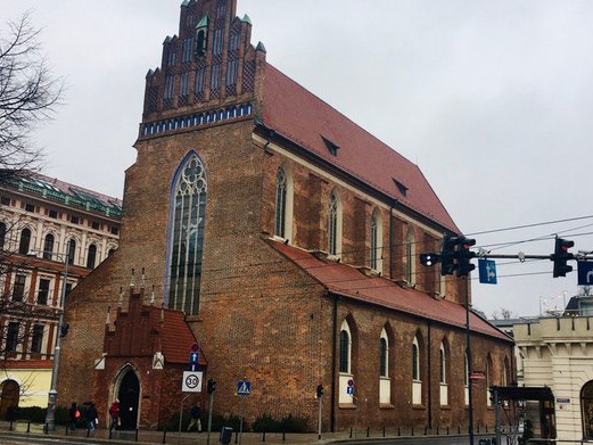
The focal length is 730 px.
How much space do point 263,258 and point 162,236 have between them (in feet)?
23.7

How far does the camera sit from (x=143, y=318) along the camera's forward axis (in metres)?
35.2

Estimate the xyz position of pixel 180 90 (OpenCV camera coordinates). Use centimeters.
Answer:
(-664, -756, 4168)

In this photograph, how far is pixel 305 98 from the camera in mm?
48497

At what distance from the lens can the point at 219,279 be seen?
123 feet

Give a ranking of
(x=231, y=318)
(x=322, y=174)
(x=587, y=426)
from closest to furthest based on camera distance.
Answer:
(x=587, y=426) → (x=231, y=318) → (x=322, y=174)

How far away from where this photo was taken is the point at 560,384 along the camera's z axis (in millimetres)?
26673

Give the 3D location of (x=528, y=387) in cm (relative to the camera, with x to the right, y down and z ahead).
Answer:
(889, 631, 2791)

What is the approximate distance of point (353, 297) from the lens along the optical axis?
36.8m

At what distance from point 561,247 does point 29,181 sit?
12899 millimetres

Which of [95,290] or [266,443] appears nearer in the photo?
[266,443]

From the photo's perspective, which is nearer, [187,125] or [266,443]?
[266,443]

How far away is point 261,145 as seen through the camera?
3823 cm

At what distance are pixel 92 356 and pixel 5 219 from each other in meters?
31.9

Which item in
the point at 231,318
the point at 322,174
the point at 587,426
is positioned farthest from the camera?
the point at 322,174

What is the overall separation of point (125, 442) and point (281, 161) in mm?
17772

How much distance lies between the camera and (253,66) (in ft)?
129

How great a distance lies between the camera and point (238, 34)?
40422 millimetres

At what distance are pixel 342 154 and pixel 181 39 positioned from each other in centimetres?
1255

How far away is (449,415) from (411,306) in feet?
28.3

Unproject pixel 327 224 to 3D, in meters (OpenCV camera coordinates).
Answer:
(1.82, 0.13, 43.09)

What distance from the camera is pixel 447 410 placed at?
47193 mm

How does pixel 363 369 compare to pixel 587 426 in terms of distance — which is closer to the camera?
pixel 587 426
